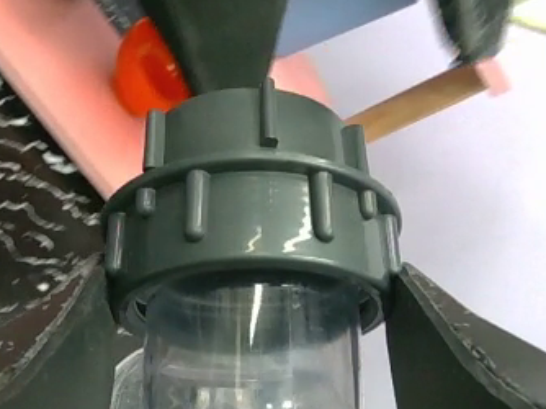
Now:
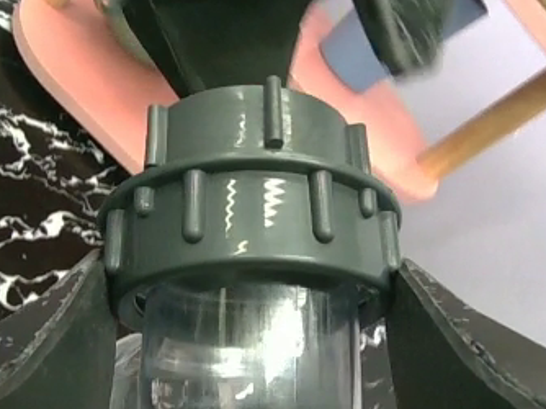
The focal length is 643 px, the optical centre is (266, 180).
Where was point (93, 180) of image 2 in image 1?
out of view
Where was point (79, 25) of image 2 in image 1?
out of view
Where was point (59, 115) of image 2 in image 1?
out of view
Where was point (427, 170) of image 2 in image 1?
hidden
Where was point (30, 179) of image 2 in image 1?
out of view
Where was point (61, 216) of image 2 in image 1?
out of view
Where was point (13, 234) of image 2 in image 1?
out of view
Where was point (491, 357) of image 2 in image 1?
on the gripper
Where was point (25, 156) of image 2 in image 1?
out of view
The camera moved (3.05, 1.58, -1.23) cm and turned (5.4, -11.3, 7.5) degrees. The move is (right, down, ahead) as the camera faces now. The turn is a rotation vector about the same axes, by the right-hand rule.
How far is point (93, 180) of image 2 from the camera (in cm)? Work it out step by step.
Same point in image 1: out of view, so can't triangulate
Depth by eye ~ 55.9 cm
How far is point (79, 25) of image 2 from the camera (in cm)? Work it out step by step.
Same point in image 1: out of view, so can't triangulate
Depth by eye ~ 62.4 cm
